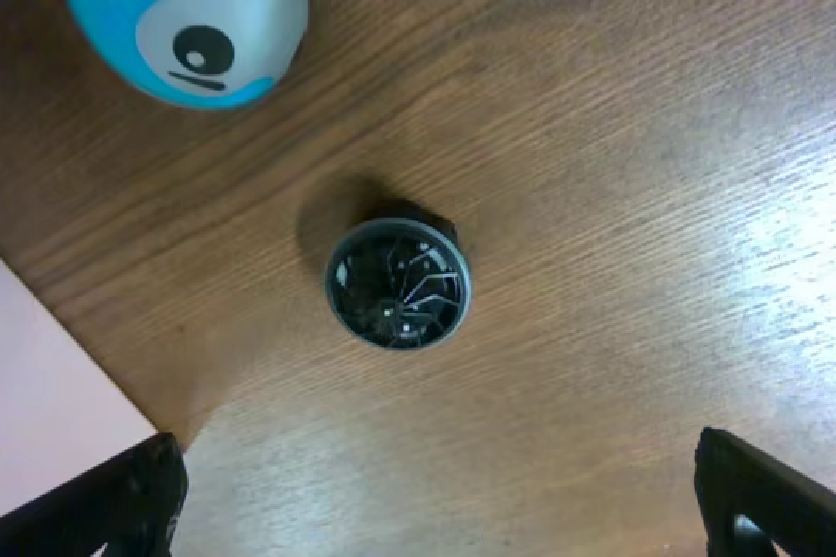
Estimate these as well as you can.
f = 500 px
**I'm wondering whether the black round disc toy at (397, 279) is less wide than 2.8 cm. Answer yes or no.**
no

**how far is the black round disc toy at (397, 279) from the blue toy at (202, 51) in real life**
approximately 8.8 cm

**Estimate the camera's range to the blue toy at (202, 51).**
approximately 12.2 cm

